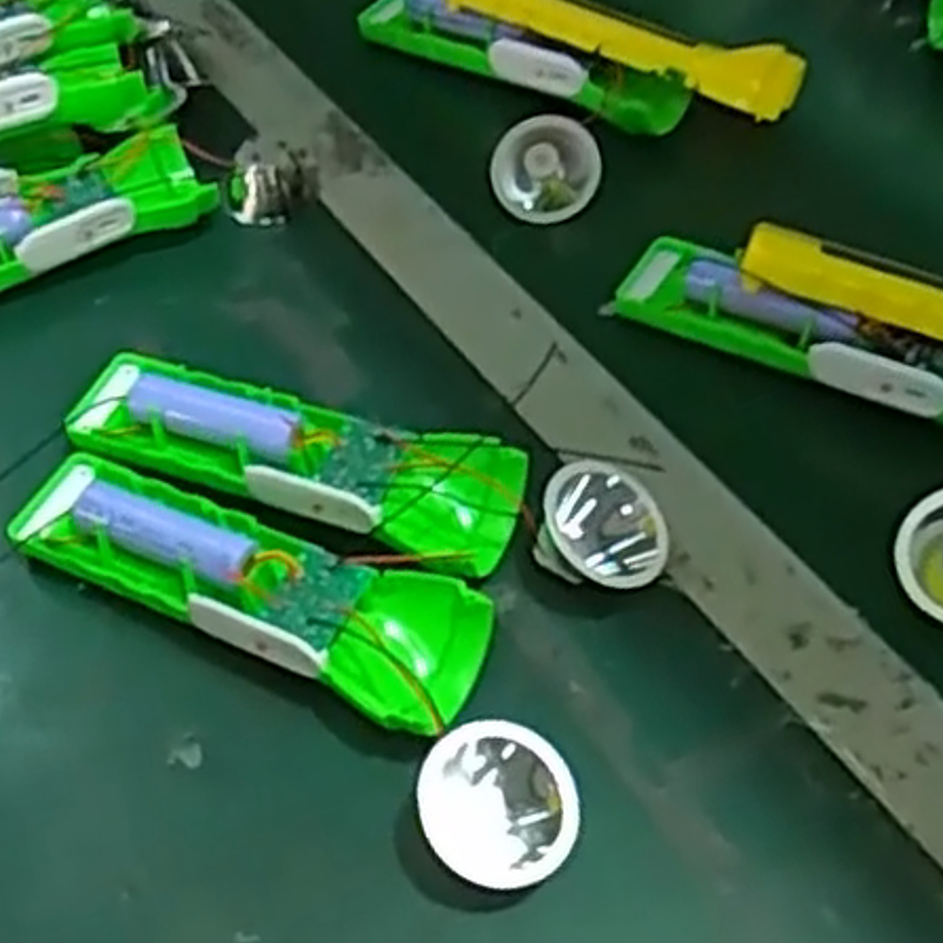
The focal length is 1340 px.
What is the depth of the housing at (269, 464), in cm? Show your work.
Endpoints: (88, 390), (521, 518)
Physical size ≈ 16.0 cm
Size in pixels = sqrt((521 - 88)^2 + (518 - 390)^2) = 452 px
Distance = focal length * physical size / size in pixels = 1340 * 16.0 / 452 = 47.4 cm
